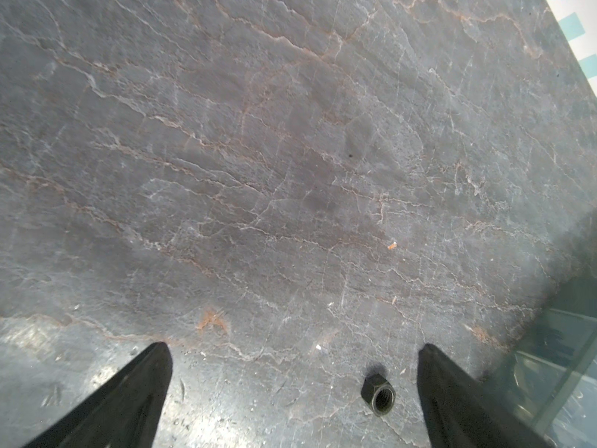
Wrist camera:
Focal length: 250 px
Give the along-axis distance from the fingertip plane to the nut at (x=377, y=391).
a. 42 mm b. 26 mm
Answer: a
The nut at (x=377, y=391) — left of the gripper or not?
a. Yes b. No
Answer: b
